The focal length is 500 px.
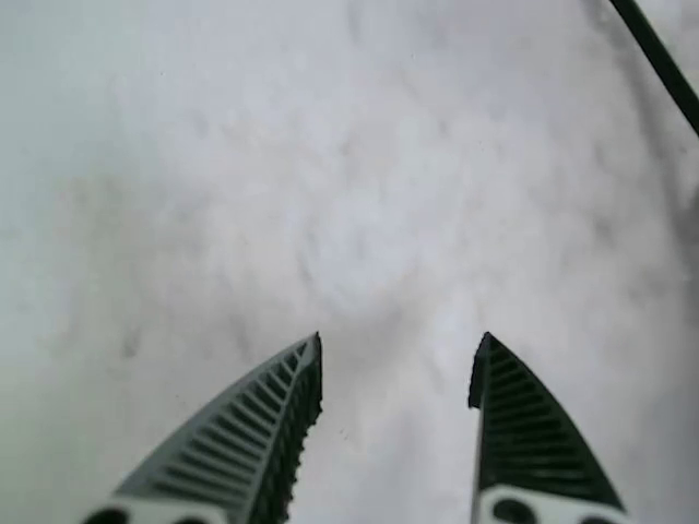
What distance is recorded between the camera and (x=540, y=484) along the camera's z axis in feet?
0.262

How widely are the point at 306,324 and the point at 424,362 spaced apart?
35 millimetres

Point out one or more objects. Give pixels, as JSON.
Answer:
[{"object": "black cord", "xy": [655, 55]}]

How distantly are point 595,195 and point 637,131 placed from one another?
2.0 cm

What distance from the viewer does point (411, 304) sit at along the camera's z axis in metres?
0.140

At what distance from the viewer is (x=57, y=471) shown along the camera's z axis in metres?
0.154

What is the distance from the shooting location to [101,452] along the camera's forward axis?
0.152m

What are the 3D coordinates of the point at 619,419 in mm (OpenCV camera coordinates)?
(73, 42, 129)

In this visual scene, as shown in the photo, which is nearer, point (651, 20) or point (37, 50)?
point (651, 20)

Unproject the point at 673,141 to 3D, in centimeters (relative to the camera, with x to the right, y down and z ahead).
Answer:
(8.9, -3.0, 13.2)

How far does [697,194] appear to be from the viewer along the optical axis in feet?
0.428

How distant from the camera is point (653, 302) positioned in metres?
0.130

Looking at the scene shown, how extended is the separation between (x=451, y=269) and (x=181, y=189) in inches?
3.37

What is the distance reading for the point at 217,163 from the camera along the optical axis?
15.4cm

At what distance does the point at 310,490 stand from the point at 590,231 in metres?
0.104

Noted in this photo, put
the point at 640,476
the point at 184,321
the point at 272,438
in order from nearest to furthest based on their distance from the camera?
the point at 272,438 < the point at 640,476 < the point at 184,321

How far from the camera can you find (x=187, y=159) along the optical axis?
155mm

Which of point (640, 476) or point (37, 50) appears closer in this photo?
point (640, 476)
